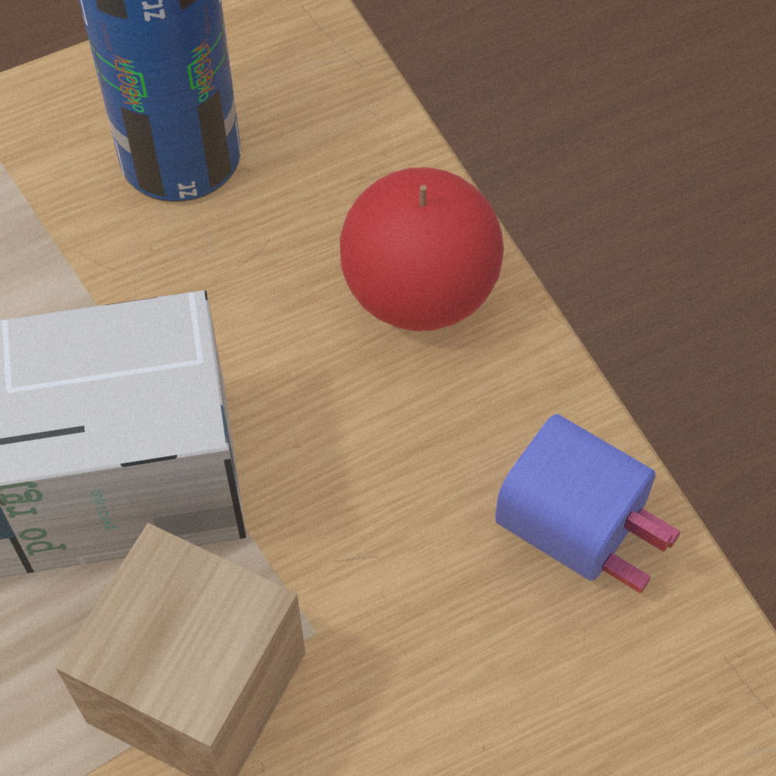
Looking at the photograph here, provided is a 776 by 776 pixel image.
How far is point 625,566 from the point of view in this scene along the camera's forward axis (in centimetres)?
55.6

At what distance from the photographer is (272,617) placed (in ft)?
1.63

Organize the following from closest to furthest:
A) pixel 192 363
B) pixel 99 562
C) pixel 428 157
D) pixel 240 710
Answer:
1. pixel 240 710
2. pixel 192 363
3. pixel 99 562
4. pixel 428 157

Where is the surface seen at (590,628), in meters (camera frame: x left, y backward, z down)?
(-0.074, -0.556, 0.088)

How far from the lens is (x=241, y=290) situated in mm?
630

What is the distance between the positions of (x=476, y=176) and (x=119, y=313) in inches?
48.98

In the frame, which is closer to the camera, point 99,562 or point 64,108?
point 99,562

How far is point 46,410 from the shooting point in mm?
517

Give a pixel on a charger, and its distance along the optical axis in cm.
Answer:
(581, 502), 53.9 cm

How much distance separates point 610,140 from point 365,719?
1325 millimetres

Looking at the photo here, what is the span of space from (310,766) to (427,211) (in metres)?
0.21

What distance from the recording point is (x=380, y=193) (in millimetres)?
585

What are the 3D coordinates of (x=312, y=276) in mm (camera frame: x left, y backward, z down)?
(32, -634, -46)

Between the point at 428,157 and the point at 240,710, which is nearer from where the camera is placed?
the point at 240,710

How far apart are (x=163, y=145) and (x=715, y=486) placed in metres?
1.04

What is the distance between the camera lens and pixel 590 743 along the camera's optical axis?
0.54 meters

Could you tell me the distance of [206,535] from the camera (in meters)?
0.56

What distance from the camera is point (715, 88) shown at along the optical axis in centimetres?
181.1
